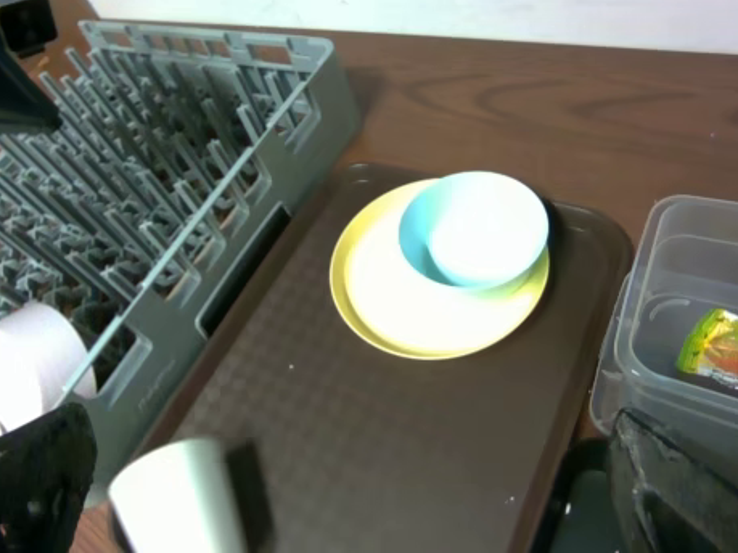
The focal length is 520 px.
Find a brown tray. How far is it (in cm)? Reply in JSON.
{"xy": [404, 450], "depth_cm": 38.2}
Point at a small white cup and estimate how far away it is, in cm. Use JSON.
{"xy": [24, 352], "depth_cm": 39.6}
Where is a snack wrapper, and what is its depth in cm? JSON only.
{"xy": [737, 352], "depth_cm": 33.5}
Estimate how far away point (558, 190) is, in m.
0.479
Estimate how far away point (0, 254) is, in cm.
60.7
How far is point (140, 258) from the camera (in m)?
0.563
